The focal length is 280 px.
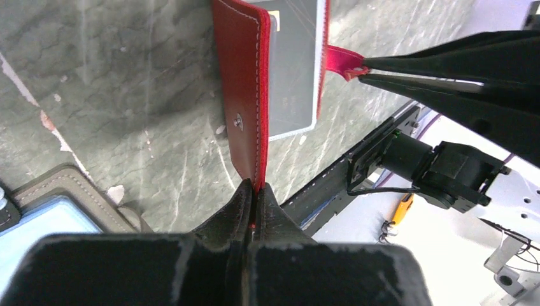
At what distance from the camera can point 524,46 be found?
0.12 meters

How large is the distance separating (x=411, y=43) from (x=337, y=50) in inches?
8.90

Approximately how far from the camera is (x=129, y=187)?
0.552 ft

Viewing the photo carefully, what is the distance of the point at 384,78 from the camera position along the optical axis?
0.567ft

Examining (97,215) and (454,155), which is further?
(454,155)

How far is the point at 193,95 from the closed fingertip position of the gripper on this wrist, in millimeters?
70

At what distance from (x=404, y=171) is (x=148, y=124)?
1.225 feet

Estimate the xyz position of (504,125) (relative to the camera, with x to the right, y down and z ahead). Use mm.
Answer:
(109, -13, 126)

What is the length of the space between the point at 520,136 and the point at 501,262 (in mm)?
799

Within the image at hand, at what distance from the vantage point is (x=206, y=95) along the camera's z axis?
0.576 ft

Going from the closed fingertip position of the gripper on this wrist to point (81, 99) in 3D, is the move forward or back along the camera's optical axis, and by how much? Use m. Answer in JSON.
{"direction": "back", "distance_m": 0.020}

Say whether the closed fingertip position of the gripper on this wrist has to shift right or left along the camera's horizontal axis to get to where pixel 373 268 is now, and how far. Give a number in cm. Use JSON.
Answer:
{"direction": "right", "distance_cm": 1.8}

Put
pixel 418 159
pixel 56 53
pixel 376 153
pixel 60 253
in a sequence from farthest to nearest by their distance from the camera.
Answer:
pixel 376 153
pixel 418 159
pixel 56 53
pixel 60 253

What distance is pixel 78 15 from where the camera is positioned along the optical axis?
11.4 cm

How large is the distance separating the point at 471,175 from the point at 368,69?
0.27 metres

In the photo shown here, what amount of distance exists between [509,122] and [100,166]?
0.671ft

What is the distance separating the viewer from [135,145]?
0.519 feet

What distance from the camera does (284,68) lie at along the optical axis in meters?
0.17

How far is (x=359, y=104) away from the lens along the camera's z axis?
330 millimetres

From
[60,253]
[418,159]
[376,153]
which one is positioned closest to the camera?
[60,253]

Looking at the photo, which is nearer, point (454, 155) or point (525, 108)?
point (525, 108)

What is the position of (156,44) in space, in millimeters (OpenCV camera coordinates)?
(-58, -57, 141)

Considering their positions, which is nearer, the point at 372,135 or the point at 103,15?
the point at 103,15

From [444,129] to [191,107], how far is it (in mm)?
653

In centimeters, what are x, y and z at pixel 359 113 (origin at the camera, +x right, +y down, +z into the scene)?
(11.3, -5.1, 34.3)

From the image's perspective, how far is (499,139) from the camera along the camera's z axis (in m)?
0.13

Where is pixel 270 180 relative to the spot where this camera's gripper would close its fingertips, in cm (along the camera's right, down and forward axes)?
(0.8, 0.8, 12.4)
